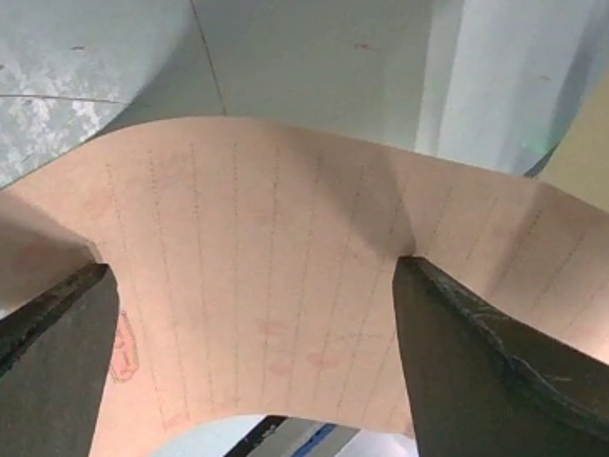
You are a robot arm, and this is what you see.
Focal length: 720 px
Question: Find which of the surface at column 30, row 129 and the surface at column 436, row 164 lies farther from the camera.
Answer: The surface at column 436, row 164

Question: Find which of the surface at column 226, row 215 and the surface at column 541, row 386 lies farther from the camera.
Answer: The surface at column 226, row 215

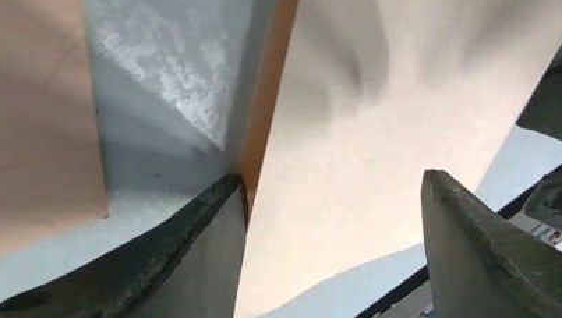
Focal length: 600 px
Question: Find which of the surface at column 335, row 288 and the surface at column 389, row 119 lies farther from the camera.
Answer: The surface at column 335, row 288

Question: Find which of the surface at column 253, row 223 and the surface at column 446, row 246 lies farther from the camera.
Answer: The surface at column 253, row 223

